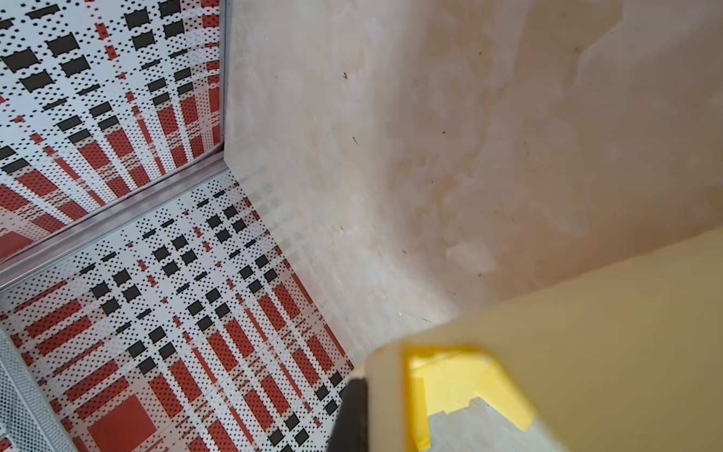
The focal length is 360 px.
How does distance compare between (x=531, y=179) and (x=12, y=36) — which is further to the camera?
(x=12, y=36)

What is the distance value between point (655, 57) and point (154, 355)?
72.4cm

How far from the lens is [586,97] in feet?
0.43

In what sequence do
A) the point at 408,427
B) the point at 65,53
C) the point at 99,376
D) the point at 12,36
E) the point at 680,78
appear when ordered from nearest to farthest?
1. the point at 408,427
2. the point at 680,78
3. the point at 12,36
4. the point at 65,53
5. the point at 99,376

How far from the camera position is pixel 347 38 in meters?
0.22

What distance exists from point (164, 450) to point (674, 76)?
2.459 ft

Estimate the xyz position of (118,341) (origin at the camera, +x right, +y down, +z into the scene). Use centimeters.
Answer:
(-39.7, 17.4, 61.5)

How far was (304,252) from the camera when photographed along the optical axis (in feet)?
1.80

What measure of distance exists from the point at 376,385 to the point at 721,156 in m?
0.12

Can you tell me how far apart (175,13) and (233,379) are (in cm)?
54.8

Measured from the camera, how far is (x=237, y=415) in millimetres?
656

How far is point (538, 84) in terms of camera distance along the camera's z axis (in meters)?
0.14

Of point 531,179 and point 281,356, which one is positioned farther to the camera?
point 281,356

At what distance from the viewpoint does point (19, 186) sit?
0.44 meters

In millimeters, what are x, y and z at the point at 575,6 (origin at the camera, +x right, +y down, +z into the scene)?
(73, -70, 117)

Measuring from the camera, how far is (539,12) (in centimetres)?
12.7

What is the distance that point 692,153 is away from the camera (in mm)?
115

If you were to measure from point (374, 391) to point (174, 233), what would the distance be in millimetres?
679

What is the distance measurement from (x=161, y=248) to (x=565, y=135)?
68.2 centimetres

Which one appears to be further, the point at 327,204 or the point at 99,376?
the point at 99,376

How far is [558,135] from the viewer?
0.15m

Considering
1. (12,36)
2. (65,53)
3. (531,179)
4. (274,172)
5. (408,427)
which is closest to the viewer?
(408,427)

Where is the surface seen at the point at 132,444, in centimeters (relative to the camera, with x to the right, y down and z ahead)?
(-35.7, 31.6, 59.8)
